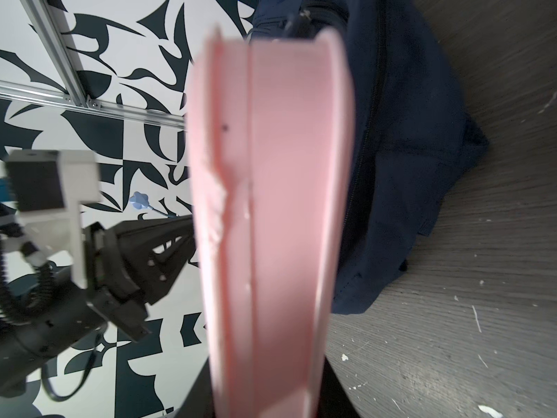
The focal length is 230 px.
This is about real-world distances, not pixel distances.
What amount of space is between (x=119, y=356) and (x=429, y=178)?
90.9cm

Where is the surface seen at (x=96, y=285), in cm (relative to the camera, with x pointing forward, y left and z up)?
(18.2, 14.6, -5.7)

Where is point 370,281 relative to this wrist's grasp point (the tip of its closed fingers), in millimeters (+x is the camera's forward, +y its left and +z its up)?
(106, -82, -7)

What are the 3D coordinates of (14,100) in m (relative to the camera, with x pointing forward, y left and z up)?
(0.601, 0.710, 0.274)

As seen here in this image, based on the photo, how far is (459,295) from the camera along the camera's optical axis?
185 millimetres

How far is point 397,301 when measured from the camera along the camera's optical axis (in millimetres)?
230

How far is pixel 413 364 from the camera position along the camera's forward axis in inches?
8.45

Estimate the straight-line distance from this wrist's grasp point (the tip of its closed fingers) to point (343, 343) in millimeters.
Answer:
238

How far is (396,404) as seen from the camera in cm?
22.8

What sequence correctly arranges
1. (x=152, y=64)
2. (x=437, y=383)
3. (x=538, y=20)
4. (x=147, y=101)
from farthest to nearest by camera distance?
(x=147, y=101), (x=152, y=64), (x=437, y=383), (x=538, y=20)

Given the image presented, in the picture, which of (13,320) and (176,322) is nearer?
(13,320)

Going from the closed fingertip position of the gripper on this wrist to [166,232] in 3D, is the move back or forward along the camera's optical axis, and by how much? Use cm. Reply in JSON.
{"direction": "forward", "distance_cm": 11.4}

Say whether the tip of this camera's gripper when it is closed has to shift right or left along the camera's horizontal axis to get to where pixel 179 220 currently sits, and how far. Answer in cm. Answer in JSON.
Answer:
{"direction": "left", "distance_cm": 8.9}

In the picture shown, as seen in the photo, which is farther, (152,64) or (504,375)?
(152,64)

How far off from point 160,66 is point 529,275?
29.66 inches

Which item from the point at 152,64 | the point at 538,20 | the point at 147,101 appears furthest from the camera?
the point at 147,101

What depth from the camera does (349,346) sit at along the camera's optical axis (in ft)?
0.926

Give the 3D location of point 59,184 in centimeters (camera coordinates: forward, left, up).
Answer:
(14.9, 14.4, 1.5)

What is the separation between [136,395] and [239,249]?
3.147ft

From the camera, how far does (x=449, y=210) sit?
0.192 metres

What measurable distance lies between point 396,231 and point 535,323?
0.297ft

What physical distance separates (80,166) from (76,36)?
565 millimetres

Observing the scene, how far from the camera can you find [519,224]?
6.18 inches

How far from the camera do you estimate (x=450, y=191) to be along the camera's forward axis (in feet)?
0.628

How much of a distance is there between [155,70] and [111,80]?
0.423 ft

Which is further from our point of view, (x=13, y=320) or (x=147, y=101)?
(x=147, y=101)

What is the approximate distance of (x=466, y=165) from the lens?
0.561 feet
